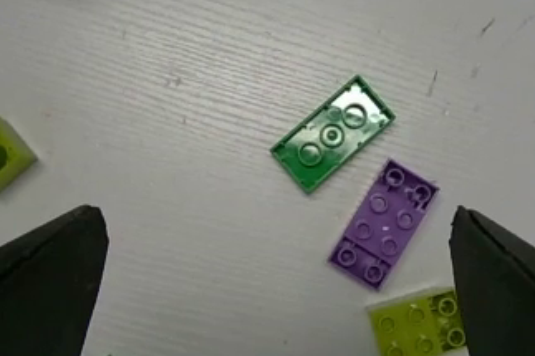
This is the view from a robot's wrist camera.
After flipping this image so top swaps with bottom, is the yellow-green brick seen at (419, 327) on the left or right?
right
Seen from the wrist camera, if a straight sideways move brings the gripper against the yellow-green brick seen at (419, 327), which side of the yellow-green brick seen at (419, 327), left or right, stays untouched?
right
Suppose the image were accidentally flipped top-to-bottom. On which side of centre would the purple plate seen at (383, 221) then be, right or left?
right
